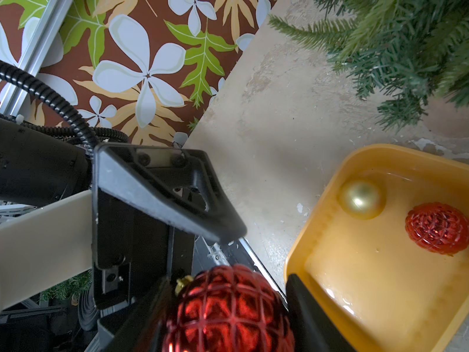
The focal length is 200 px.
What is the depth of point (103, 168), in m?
0.100
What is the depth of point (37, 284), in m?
0.105
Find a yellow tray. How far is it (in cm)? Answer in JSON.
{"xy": [397, 295], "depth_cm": 25.8}
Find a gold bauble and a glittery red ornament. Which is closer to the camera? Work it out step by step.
Gold bauble: pixel (360, 194), depth ≈ 27.6 cm
Glittery red ornament: pixel (229, 316), depth ≈ 7.0 cm
Comparison: 7.0 < 27.6
Closer to the camera: glittery red ornament
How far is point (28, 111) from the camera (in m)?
0.474
